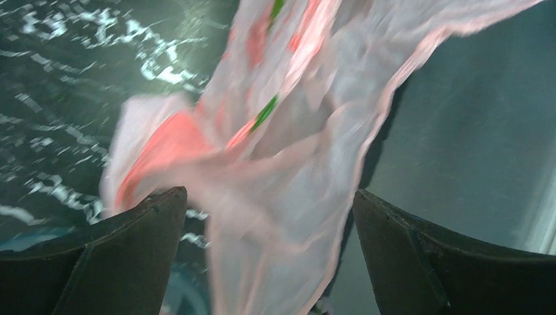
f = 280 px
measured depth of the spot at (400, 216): 103 mm
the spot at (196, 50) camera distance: 372 mm
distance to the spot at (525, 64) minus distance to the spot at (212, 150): 152 mm
